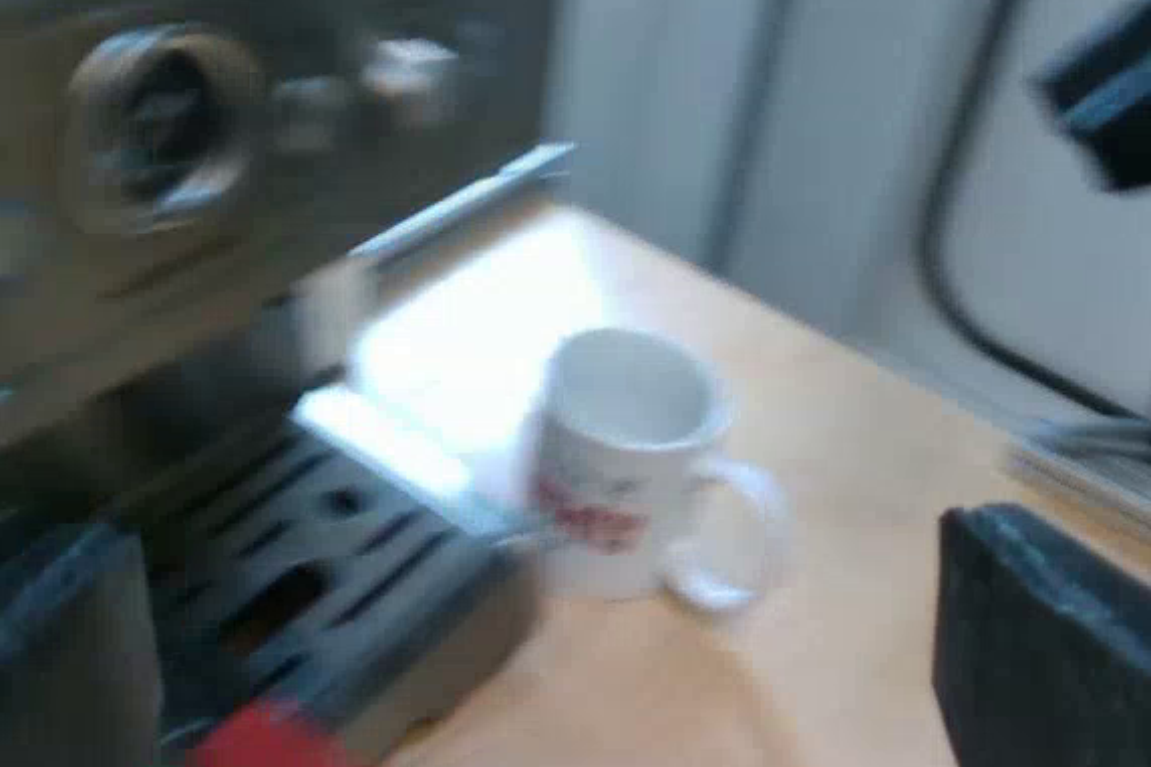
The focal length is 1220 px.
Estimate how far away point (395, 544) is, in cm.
46.4
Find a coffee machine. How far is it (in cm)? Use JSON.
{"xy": [166, 77], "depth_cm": 23.9}
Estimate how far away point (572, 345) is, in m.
0.532
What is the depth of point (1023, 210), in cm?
144.6
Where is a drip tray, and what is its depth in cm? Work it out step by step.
Pixel: (316, 580)
Endpoints: (205, 463), (421, 721)
Apparent size = √((421 - 205)² + (721 - 463)²) = 336 px
Physical size ≈ 13.1 cm
Depth = focal length · physical size / apparent size = 1220 · 13.1 / 336 = 47.6 cm
